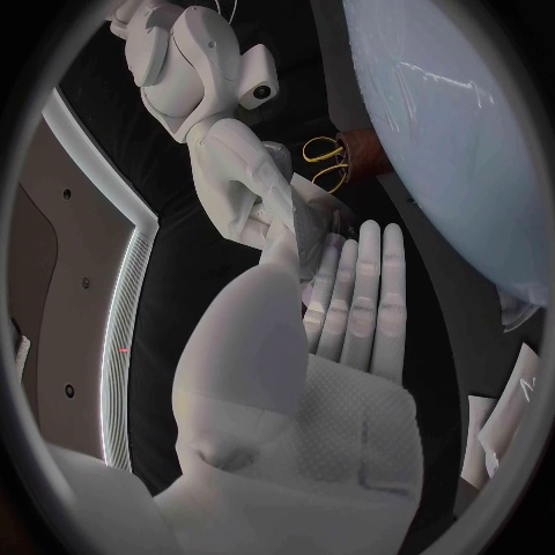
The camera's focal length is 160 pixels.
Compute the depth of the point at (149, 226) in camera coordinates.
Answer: approx. 48.7 inches
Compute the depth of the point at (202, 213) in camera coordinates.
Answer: approx. 42.8 inches
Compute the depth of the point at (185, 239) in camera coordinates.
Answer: approx. 42.1 inches
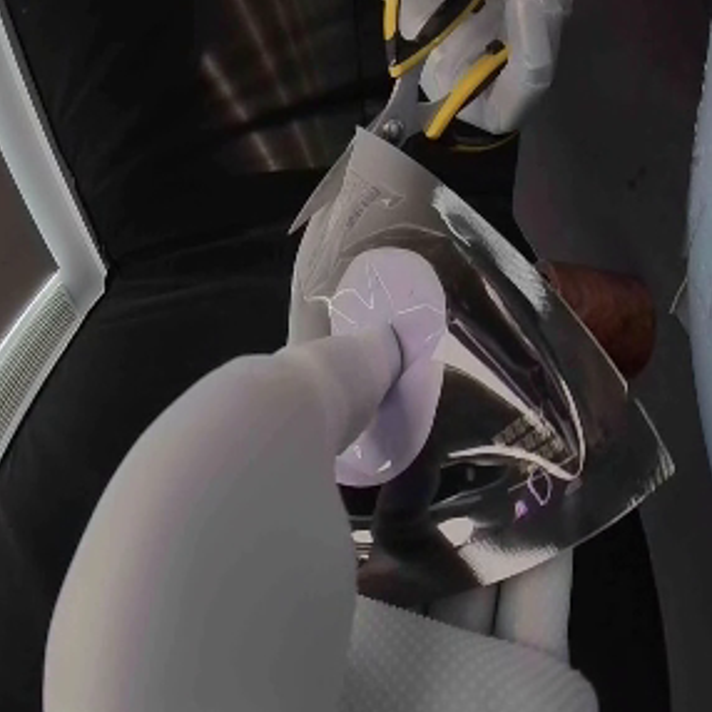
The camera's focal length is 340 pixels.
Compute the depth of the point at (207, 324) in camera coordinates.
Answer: approx. 40.7 inches
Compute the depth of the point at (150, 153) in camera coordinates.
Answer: approx. 42.4 inches
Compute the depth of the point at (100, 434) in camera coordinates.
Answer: approx. 32.6 inches
